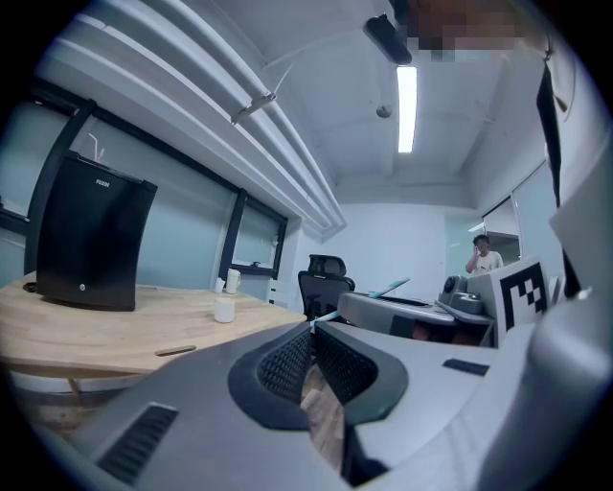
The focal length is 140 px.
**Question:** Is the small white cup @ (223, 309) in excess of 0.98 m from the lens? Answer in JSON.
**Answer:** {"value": false}

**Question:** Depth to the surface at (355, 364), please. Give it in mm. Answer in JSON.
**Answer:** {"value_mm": 59}

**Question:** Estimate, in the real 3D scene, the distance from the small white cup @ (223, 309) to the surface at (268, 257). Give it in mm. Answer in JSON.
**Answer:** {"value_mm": 1596}

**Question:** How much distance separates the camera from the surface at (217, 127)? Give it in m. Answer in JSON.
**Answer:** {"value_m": 0.854}

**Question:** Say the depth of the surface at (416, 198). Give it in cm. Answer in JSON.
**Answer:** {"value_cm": 238.1}

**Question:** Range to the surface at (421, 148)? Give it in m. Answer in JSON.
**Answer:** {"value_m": 1.975}

